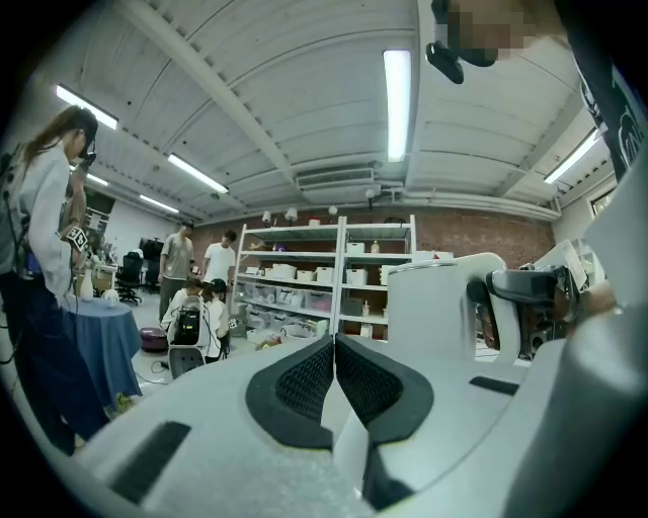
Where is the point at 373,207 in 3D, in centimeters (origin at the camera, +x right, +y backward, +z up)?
(84.4, -273.2, 95.5)

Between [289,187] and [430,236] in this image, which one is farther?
[289,187]

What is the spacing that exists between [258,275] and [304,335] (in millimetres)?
1322

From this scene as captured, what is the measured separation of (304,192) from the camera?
2.568m

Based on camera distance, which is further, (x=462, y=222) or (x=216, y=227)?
(x=216, y=227)

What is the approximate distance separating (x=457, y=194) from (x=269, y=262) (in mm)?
3598

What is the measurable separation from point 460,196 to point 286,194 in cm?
332.4

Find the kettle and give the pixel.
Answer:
(435,315)

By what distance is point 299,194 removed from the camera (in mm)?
3186

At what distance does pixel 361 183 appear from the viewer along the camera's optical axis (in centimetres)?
224.3

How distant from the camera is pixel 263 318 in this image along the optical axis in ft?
7.010

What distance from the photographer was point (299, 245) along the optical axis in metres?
2.961

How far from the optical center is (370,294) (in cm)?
238.3

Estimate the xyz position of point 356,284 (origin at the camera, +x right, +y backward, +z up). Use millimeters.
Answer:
(381, -1987, -347)

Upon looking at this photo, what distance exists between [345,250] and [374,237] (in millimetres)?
622

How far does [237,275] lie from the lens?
245.8cm

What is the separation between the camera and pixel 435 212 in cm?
236.9

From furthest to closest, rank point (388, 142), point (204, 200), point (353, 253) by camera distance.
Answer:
point (204, 200), point (353, 253), point (388, 142)
